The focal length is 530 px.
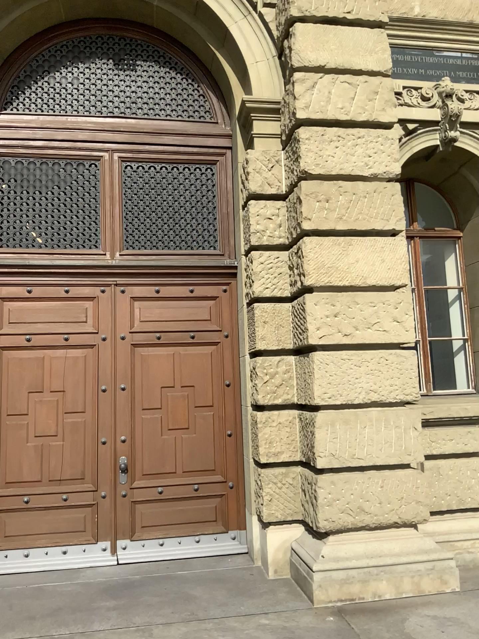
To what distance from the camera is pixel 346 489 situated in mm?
4336

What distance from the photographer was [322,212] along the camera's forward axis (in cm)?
487

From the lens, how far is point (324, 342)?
454 centimetres

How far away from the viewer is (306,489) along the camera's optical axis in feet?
15.6

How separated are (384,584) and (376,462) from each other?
92 cm

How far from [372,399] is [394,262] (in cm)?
120

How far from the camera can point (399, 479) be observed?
4449mm

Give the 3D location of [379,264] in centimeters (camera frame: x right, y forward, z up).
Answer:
(123, 463, 42)

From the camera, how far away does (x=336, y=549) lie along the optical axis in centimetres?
418

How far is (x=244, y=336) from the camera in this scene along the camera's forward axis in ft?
16.3

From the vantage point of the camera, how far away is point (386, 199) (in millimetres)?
4707

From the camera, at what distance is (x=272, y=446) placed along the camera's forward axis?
4957 millimetres

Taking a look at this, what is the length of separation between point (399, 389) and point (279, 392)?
42.5 inches

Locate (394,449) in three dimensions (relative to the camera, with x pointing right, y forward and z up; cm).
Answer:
(131, 445, -115)

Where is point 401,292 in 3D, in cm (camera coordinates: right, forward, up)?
(142, 460, 18)
